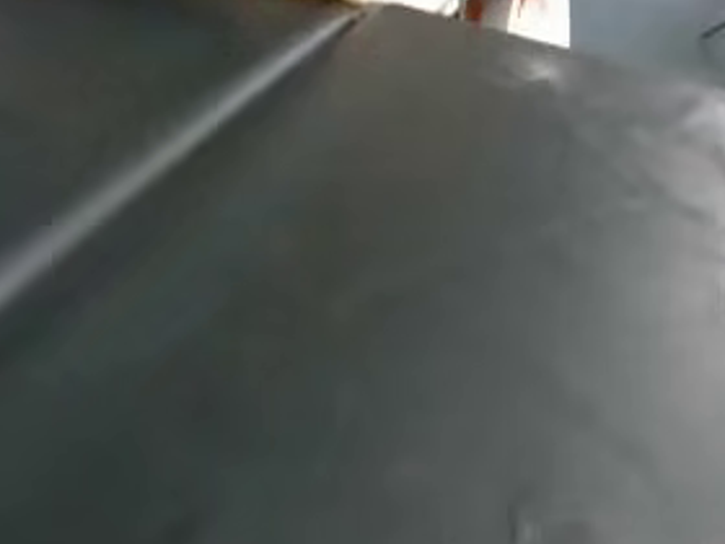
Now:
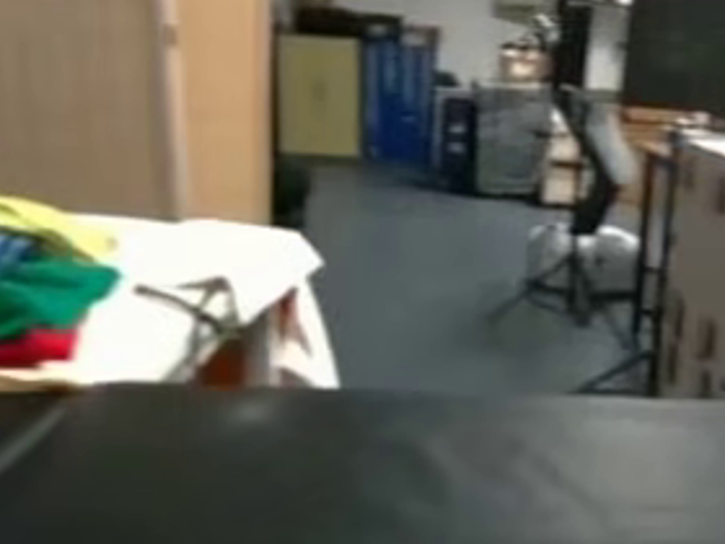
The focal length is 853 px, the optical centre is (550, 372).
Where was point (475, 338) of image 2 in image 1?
[686, 53]
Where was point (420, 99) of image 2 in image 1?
out of view
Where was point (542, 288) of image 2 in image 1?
out of view
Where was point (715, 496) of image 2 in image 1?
out of view
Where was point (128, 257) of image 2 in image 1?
out of view
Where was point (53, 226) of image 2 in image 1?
out of view
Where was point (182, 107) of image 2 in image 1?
out of view
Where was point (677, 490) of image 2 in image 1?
out of view
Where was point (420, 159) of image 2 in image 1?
out of view
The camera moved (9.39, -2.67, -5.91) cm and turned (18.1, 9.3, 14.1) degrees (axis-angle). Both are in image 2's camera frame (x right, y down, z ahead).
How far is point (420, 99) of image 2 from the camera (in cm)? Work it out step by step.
In image 1: out of view, so can't triangulate
Depth ≈ 744.6 cm
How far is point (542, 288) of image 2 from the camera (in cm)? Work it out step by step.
In image 1: out of view, so can't triangulate
Depth ≈ 390.4 cm
